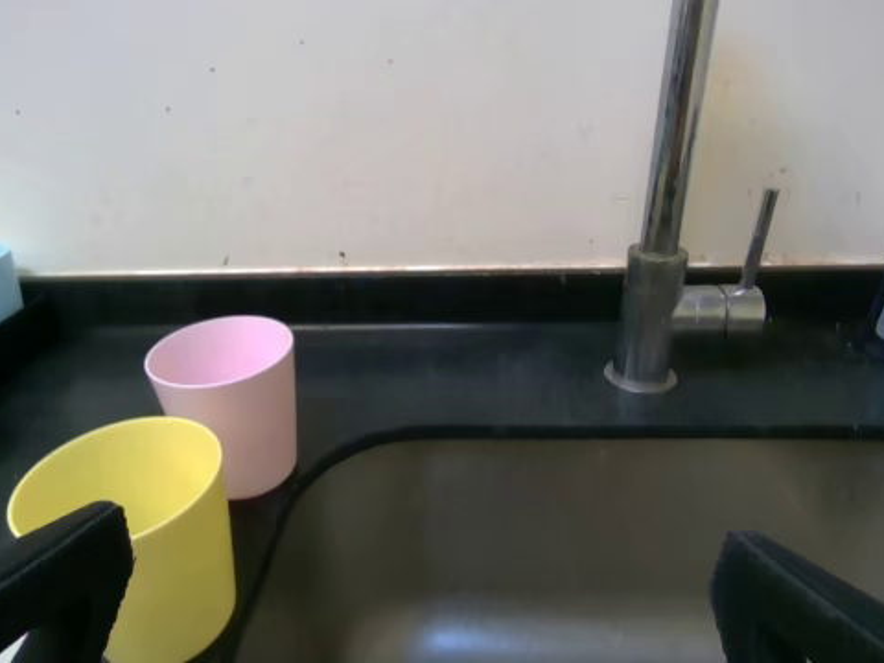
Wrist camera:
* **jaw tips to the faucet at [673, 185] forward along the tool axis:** 28.7 cm
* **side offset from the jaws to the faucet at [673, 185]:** right: 14.3 cm
